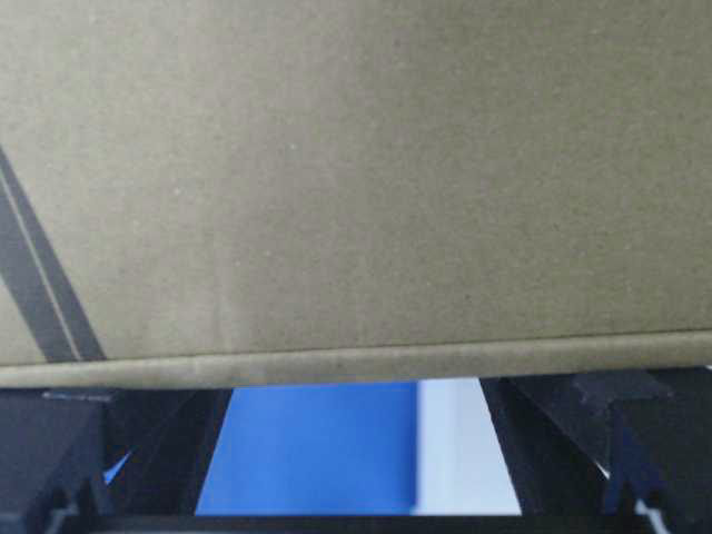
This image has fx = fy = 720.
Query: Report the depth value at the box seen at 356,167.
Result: 8.5 cm
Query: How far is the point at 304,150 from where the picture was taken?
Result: 8.5 cm
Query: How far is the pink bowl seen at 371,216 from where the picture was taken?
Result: I don't see the pink bowl anywhere in the frame.
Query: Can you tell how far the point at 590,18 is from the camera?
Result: 7.8 cm
